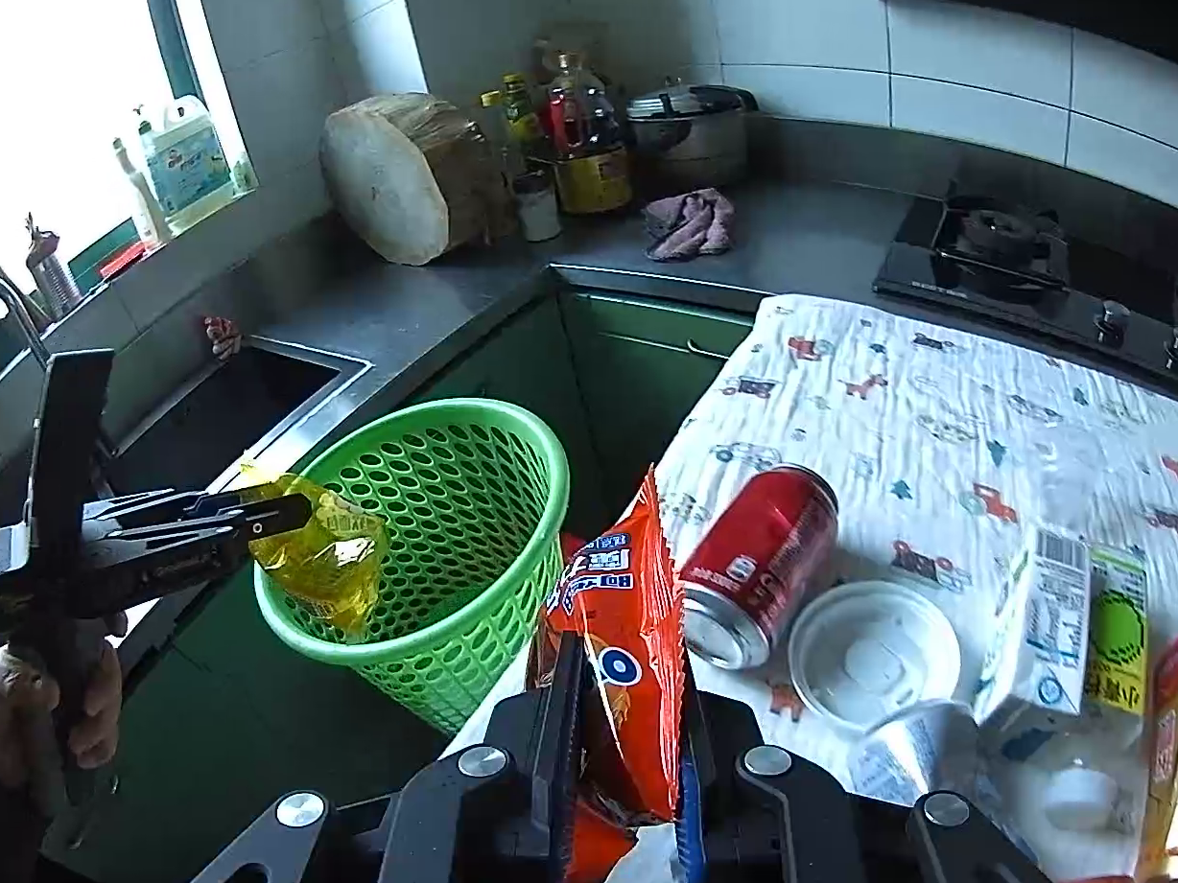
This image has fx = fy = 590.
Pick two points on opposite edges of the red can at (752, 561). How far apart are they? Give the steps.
Actual size ≈ 6.3 cm
Edges: (706, 532), (806, 595)
Size in pixels = √((806 − 706)² + (595 − 532)²) = 118 px
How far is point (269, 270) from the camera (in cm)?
87.5
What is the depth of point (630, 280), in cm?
73.9
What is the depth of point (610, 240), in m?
0.82
